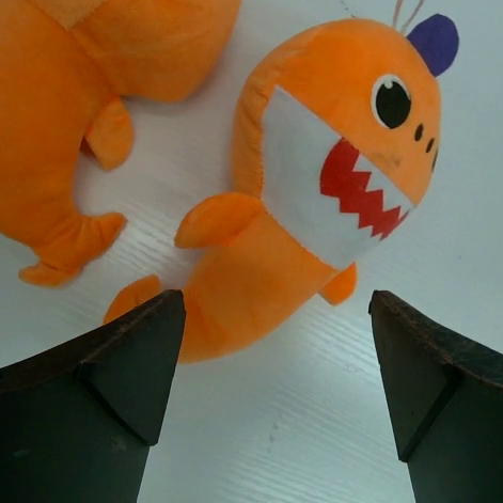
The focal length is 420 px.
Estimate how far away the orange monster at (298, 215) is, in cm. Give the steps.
Real size ≈ 17.7 cm
Opposite edges: (237, 349), (387, 25)
Apparent size = √((387 - 237)² + (349 - 25)²) = 357 px
Depth = focal length × real size / apparent size = 420 × 17.7 / 357 = 20.8 cm
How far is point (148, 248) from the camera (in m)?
0.246
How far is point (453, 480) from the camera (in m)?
0.080
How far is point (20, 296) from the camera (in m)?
0.227
